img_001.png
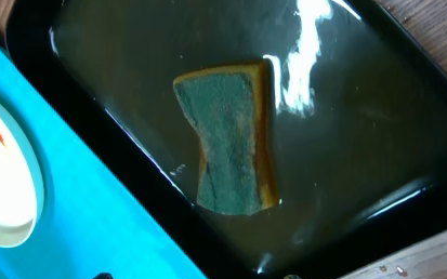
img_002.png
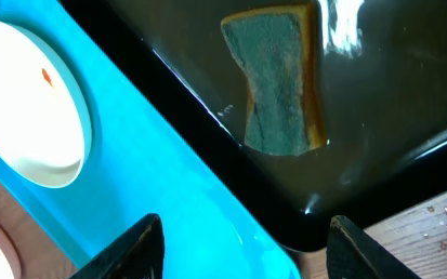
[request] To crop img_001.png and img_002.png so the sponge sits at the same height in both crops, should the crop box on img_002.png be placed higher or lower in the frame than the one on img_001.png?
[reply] Higher.
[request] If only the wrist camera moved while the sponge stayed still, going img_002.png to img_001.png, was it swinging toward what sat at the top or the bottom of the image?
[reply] The top.
